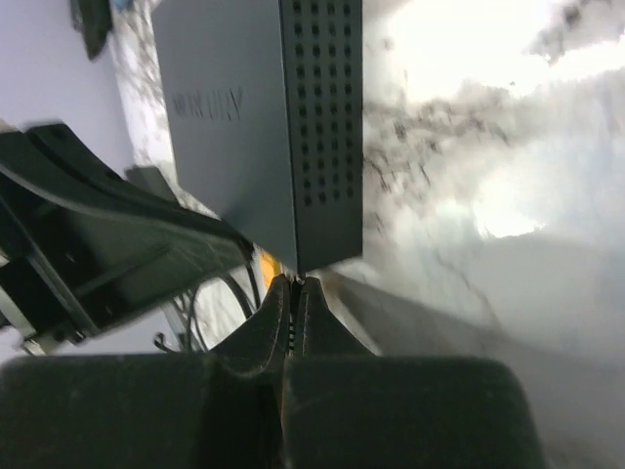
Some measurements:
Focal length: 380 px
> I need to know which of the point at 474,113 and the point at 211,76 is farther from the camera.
the point at 211,76
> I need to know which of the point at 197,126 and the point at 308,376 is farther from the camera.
the point at 197,126
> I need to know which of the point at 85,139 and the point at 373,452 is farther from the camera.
the point at 85,139
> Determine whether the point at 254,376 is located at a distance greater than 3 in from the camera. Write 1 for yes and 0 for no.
0
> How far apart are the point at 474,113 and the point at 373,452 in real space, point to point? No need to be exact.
3 in
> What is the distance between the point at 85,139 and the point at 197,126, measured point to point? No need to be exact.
23 in
